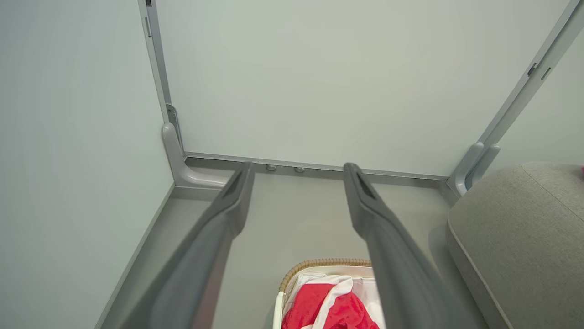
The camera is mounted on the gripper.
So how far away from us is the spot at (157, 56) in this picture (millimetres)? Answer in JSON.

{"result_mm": 508}

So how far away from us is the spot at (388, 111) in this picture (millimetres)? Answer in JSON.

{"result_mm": 641}

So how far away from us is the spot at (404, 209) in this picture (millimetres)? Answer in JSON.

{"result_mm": 752}

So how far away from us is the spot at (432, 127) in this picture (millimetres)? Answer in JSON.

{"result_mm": 679}

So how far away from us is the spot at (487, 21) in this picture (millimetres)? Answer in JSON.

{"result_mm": 505}

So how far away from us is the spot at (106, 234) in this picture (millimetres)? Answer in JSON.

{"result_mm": 346}

